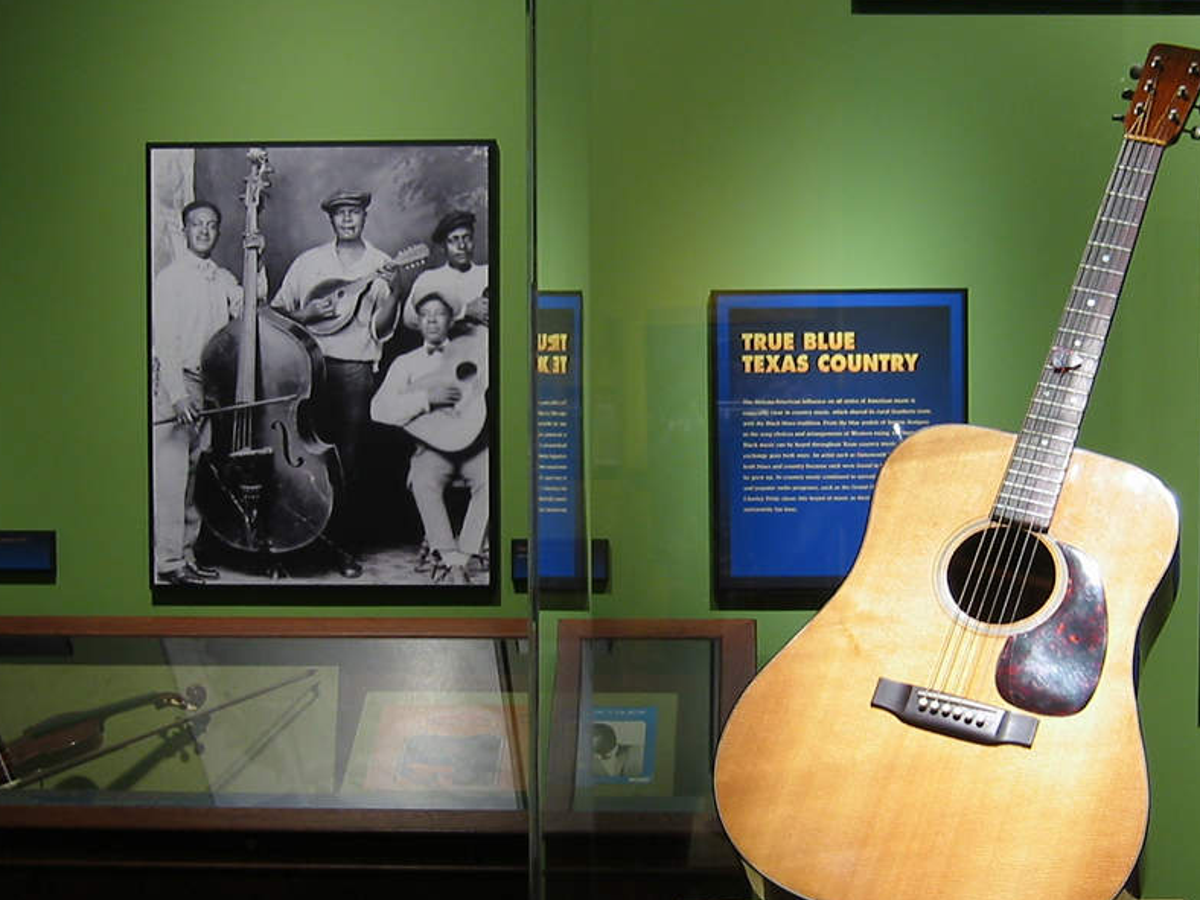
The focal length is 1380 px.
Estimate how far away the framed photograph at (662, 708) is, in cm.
133.8
